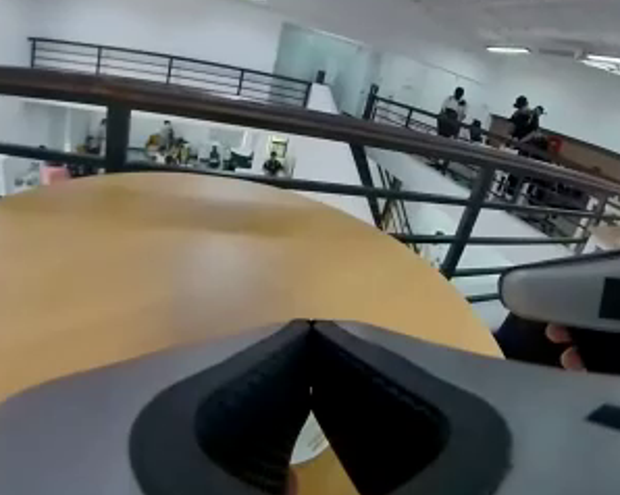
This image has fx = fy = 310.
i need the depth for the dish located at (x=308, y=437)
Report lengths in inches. 13 in
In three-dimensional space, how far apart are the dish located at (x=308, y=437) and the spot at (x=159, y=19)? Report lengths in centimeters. 705 cm
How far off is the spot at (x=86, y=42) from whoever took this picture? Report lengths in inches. 176 in
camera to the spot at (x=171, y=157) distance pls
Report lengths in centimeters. 565 cm
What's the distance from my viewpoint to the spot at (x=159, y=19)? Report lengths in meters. 4.73 m
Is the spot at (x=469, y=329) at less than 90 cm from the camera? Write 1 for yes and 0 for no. 1
